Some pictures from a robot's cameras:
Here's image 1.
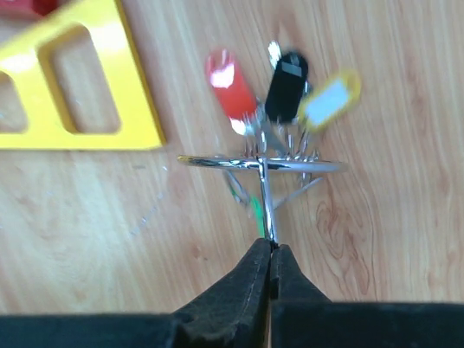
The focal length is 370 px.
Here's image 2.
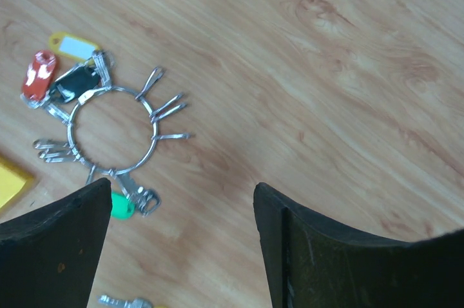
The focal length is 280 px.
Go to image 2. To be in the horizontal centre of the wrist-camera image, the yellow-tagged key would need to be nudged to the right.
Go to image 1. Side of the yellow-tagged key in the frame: right.
